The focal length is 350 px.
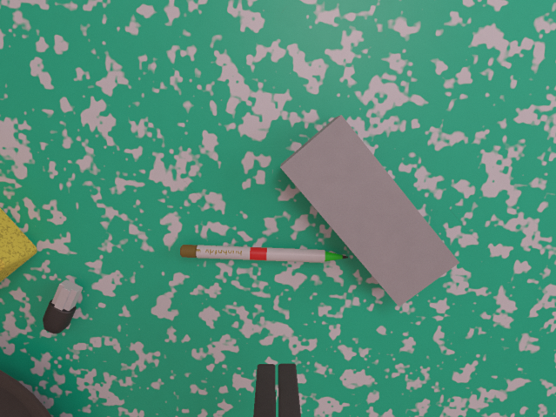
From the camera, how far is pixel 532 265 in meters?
0.215

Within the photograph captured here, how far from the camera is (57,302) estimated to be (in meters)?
0.216

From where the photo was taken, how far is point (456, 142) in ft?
0.661

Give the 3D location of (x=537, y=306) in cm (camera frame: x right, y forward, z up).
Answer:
(16.5, 22.0, -6.2)

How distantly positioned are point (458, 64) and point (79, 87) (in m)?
0.215

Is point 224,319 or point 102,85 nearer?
point 102,85

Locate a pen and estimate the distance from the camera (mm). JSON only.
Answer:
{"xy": [258, 253], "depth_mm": 210}

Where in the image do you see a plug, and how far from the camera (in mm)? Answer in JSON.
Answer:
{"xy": [62, 307], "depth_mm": 217}

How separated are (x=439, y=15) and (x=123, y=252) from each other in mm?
231

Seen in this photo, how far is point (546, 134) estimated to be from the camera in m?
0.199

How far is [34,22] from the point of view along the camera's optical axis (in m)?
0.194

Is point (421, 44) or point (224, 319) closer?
point (421, 44)

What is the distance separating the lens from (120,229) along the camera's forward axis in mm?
217

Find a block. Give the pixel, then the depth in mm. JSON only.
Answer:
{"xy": [368, 211], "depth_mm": 187}

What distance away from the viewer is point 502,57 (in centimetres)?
19.2

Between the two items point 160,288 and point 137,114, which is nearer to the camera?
point 137,114

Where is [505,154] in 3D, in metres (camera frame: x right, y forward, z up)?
(0.133, 0.202, 0.031)

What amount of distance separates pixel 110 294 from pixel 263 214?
11.4cm

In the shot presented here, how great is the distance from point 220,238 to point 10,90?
0.490 feet

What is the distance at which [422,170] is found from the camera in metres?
0.205
